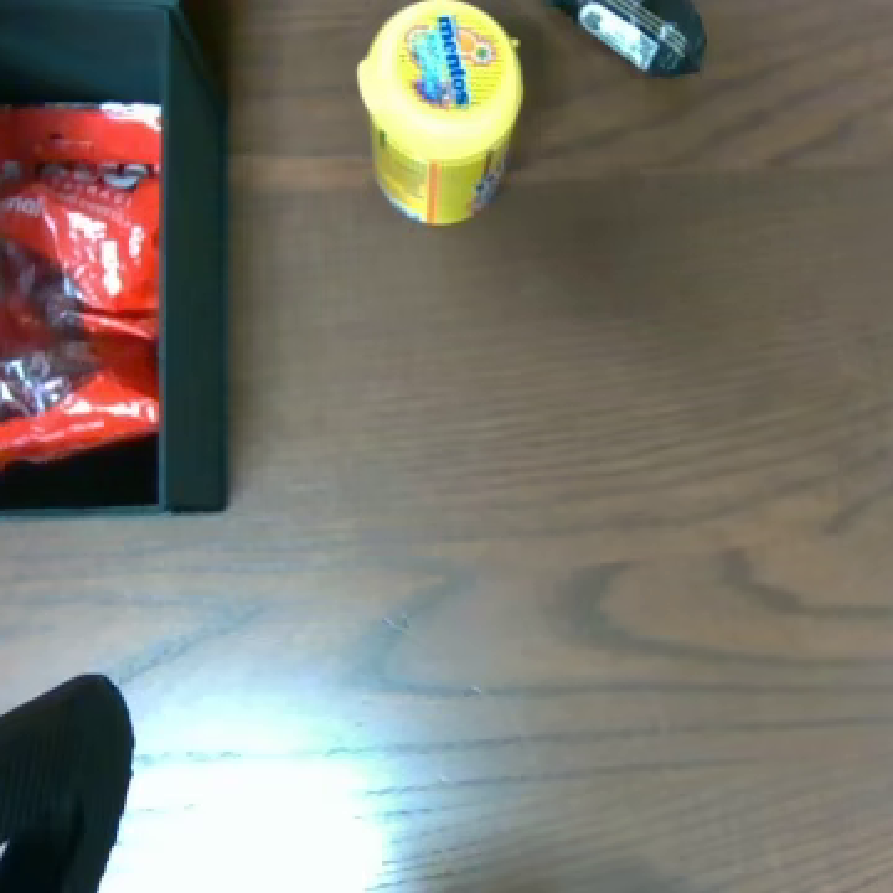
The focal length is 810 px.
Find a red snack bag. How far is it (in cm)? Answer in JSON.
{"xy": [43, 172], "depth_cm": 31.0}
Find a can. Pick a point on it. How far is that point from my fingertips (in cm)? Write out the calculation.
Where the fingertips would meet: pixel (511, 738), depth ≈ 9.5 cm
Can: pixel (440, 65), depth ≈ 27.9 cm
Ahead = object depth - fingertip depth = 27.9 - 9.5 = 18.4 cm
Right of the fingertips ≈ -2.5 cm
Down from the fingertips ≈ -16.6 cm
Total distance = sqrt(ahead^2 + right^2 + down^2) = sqrt(18.4^2 + (-2.5)^2 + (-16.6)^2) = 24.9 cm
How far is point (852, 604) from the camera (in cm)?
37.8
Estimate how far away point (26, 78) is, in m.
0.307
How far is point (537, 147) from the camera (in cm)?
37.7
